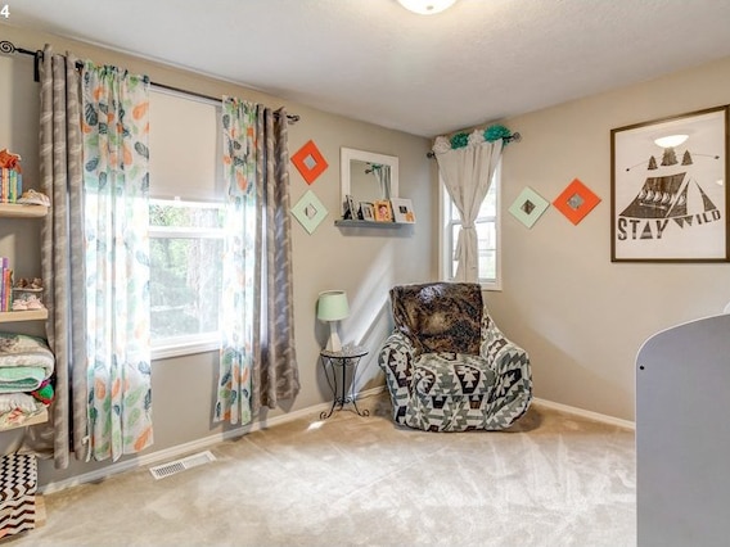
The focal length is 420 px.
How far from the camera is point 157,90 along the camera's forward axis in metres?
2.55

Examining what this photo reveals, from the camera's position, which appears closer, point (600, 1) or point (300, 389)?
point (600, 1)

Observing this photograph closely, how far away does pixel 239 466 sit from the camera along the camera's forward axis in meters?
2.50

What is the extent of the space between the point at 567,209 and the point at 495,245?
2.24 ft

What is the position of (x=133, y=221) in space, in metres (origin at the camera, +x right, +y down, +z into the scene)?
(-1.32, -0.30, 2.38)

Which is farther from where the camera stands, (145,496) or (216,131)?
(216,131)

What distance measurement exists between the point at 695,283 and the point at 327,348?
2590 millimetres

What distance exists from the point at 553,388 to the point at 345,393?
171cm

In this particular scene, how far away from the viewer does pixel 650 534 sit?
39.1 inches

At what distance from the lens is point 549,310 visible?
137 inches

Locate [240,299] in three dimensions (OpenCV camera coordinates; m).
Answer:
(-0.83, 0.18, 2.83)

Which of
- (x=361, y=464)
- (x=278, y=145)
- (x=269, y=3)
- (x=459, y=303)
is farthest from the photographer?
(x=459, y=303)

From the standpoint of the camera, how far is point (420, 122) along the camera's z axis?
3.79m

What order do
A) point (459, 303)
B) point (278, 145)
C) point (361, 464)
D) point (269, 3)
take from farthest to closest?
1. point (459, 303)
2. point (278, 145)
3. point (361, 464)
4. point (269, 3)

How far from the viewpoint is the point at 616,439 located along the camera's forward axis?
2.80 m

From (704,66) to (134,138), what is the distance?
3.52 m

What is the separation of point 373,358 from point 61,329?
7.95 ft

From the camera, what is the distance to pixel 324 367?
3510 mm

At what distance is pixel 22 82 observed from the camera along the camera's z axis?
2144 millimetres

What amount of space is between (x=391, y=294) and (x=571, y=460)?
1.75m

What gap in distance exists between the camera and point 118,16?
2.06m

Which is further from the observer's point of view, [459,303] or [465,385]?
[459,303]

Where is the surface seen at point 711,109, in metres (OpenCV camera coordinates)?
(2.17, -1.03, 2.68)
